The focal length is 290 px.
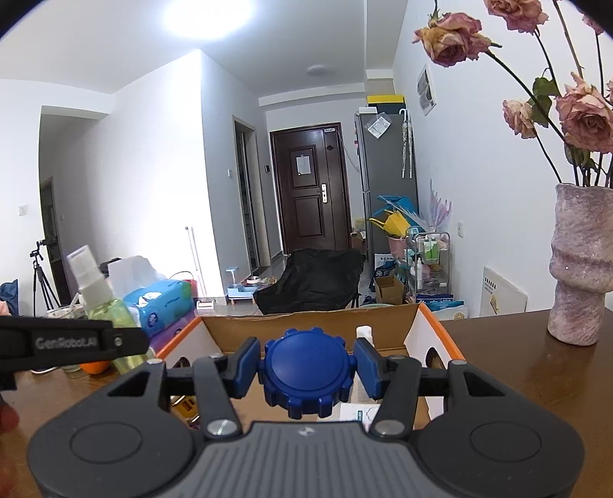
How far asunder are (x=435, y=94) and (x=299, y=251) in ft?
4.792

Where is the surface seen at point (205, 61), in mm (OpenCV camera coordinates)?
(-1088, -2294, 2252)

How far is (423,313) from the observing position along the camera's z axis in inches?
13.87

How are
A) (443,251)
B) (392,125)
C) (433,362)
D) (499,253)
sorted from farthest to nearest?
(392,125)
(443,251)
(499,253)
(433,362)

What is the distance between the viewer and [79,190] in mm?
2767

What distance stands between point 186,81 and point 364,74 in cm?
234.6

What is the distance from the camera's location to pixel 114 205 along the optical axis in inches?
107.29

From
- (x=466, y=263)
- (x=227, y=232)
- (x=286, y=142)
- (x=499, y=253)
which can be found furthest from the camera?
(x=286, y=142)

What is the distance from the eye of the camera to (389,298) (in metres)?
2.100

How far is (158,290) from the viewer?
0.400 m

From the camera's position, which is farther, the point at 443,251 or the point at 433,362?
the point at 443,251

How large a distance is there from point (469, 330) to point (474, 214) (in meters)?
1.181

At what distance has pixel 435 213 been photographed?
2.049 m

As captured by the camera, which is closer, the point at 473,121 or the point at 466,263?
the point at 473,121

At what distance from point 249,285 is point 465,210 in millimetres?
2188

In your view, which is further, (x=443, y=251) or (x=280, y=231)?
(x=280, y=231)

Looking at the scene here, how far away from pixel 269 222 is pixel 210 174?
178.0 cm

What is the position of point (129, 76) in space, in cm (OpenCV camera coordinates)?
(-202.7, -227.6, 214.9)

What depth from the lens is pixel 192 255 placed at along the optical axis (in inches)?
106.80

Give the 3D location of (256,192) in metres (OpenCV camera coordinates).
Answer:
(-0.717, -1.193, 3.869)

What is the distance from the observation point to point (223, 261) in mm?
2839

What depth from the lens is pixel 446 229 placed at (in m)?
1.835

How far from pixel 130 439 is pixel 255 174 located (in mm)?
4146
